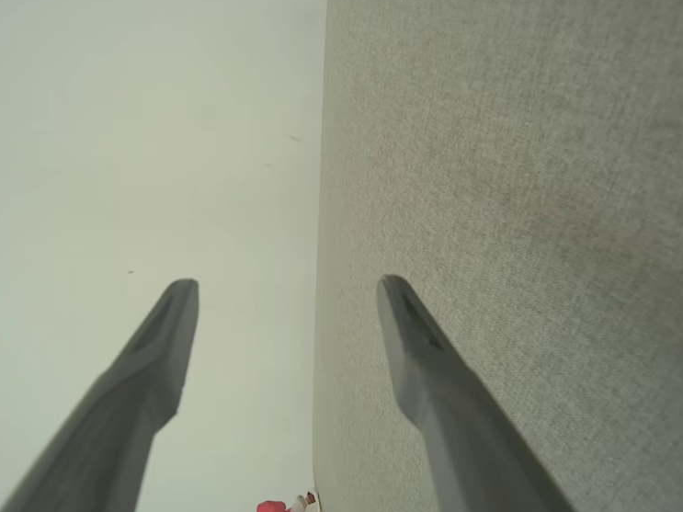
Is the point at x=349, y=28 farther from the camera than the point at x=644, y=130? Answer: Yep.
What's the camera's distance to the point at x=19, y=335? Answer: Around 654 mm.
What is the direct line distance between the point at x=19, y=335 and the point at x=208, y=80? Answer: Around 489 mm.
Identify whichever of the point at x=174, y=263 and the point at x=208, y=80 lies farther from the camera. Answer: The point at x=174, y=263.
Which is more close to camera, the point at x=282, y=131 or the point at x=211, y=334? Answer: The point at x=282, y=131.
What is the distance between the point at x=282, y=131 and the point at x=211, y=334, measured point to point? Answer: Around 362 mm.
